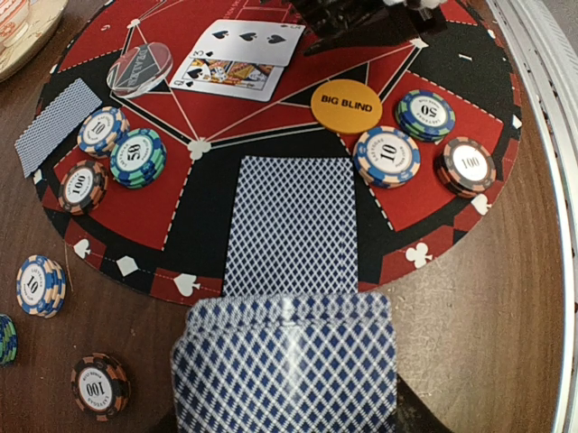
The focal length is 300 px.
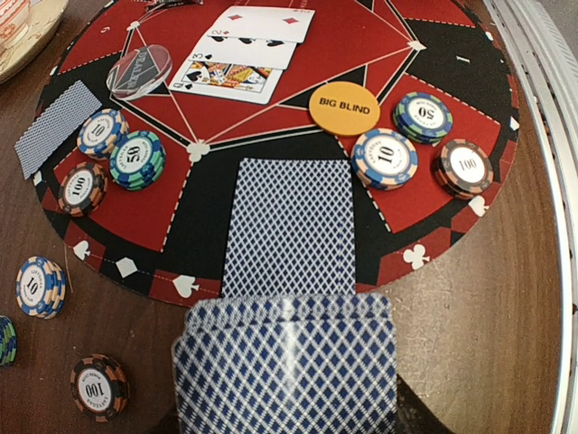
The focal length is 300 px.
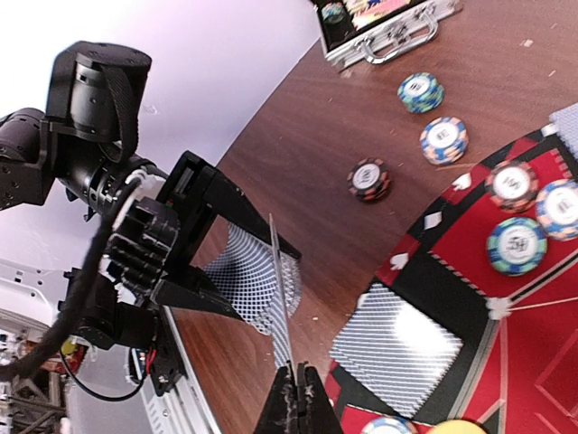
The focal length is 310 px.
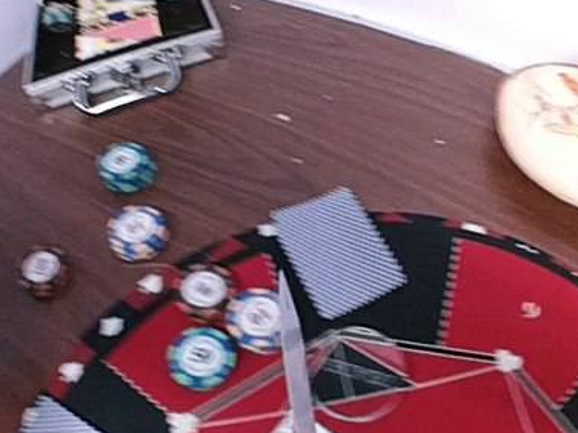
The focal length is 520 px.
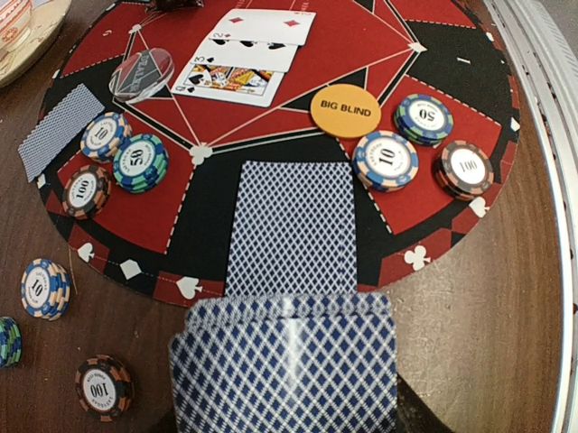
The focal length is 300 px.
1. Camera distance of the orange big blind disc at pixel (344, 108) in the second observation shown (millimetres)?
around 193 millimetres
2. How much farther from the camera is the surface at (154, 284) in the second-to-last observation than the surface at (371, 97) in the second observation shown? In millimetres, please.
162 millimetres
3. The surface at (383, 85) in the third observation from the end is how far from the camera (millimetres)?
around 335 millimetres
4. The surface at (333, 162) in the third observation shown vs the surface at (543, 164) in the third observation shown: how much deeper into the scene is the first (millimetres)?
around 150 millimetres
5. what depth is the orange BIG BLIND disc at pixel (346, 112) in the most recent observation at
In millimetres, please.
around 194 millimetres
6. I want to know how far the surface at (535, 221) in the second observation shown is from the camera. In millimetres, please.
around 172 millimetres
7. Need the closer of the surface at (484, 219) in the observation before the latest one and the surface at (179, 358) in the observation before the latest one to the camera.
the surface at (179, 358) in the observation before the latest one
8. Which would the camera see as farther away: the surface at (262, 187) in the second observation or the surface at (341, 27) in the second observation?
the surface at (341, 27) in the second observation
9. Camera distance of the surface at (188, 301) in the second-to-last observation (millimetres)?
around 337 millimetres
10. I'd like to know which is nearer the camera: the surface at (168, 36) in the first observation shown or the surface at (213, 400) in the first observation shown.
the surface at (213, 400) in the first observation shown
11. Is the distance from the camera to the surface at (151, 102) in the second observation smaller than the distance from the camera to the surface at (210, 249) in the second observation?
no
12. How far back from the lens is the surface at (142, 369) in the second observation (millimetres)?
around 148 millimetres
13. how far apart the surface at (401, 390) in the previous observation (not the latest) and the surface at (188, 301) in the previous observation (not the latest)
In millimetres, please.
around 148 millimetres
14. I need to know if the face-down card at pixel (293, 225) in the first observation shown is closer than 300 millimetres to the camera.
yes
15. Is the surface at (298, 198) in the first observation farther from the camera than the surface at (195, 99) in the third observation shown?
no
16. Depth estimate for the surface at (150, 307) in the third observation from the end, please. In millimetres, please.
around 430 millimetres
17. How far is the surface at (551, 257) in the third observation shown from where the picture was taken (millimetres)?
around 156 millimetres
